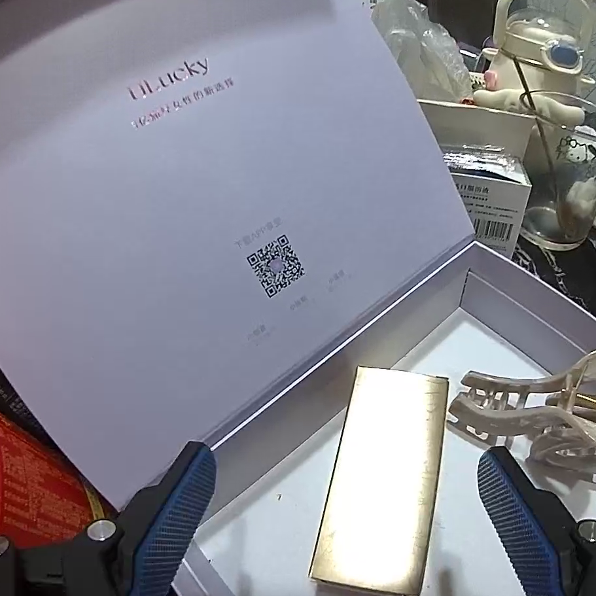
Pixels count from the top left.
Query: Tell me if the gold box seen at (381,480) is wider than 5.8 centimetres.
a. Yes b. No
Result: b
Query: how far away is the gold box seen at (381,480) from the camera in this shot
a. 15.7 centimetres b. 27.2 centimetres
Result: a
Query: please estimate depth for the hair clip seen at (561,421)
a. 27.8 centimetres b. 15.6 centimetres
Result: b
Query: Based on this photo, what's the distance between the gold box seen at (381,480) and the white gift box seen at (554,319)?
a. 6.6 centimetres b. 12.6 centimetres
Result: b
